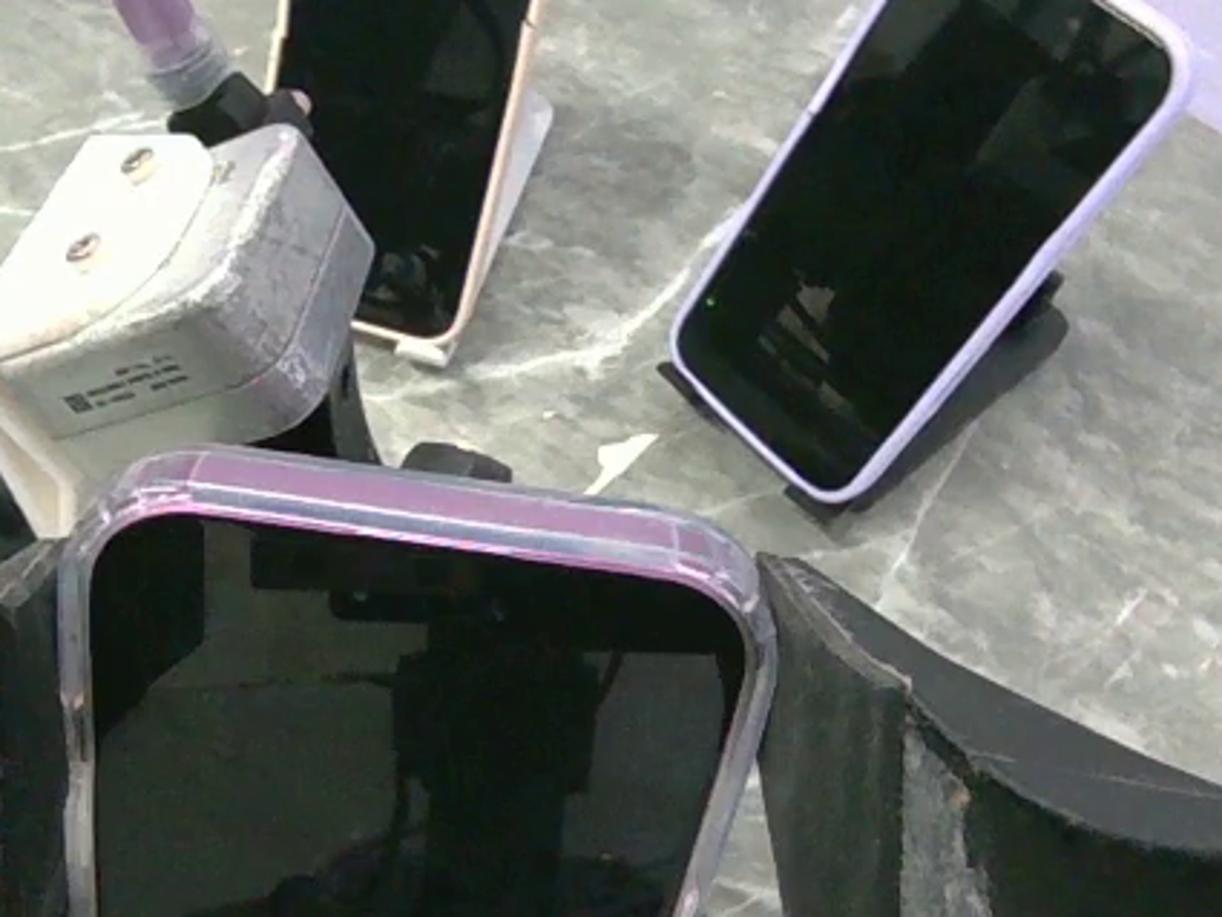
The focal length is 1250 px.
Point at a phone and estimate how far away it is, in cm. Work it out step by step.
Location: (993, 107)
Endpoints: (804, 121), (1032, 292)
Size in pixels = sqrt((1032 - 804)^2 + (292 - 121)^2) = 285 px
True size ≈ 7.4 cm
Distance from the camera = focal length * true size / size in pixels = 1250 * 7.4 / 285 = 32.5 cm
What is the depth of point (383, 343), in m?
0.406
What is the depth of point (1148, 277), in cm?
44.2
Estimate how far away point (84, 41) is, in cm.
48.6
